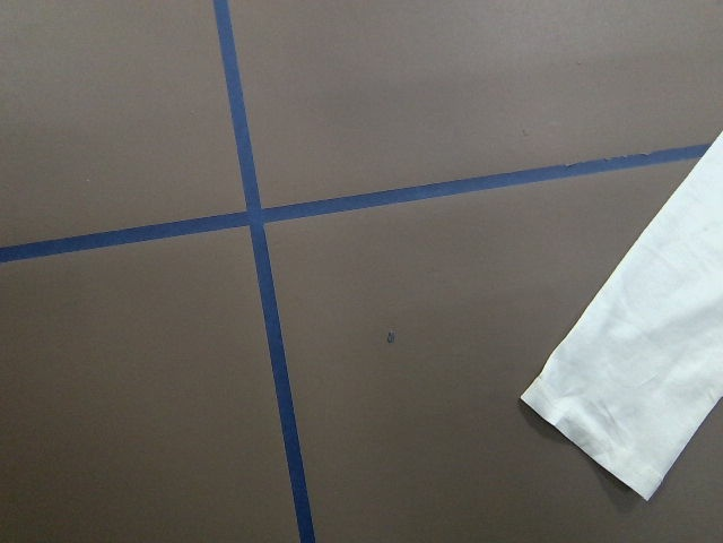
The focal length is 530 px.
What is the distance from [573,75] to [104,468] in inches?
17.08

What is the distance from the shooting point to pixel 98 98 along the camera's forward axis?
359mm

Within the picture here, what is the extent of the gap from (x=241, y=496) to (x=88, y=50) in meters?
0.32

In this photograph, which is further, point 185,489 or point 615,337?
point 615,337

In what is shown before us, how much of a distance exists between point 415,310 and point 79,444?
24.0 cm

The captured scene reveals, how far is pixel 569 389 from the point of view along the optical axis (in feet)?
1.24

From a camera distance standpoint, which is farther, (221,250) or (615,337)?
(615,337)

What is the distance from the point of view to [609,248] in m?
0.39

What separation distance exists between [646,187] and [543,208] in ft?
0.28

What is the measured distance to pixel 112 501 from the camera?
1.122 feet

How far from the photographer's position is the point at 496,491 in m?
0.37

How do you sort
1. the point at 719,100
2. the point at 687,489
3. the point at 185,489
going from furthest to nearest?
1. the point at 719,100
2. the point at 687,489
3. the point at 185,489

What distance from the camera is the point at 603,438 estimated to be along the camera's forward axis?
0.38 metres

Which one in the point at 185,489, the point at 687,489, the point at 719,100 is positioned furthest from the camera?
the point at 719,100

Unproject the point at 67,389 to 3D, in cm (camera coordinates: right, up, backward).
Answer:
(-19.3, -7.5, -34.4)

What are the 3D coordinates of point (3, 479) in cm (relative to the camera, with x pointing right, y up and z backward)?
(-23.0, -13.2, -33.6)

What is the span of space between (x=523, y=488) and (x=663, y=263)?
0.20 metres

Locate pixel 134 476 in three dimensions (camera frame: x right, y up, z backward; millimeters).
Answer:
(-149, -133, -345)

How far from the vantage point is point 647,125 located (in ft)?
1.32

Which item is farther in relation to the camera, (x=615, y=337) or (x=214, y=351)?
(x=615, y=337)

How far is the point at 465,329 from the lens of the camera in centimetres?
37.6

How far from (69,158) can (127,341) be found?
12.9 centimetres

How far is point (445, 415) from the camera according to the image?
370 mm
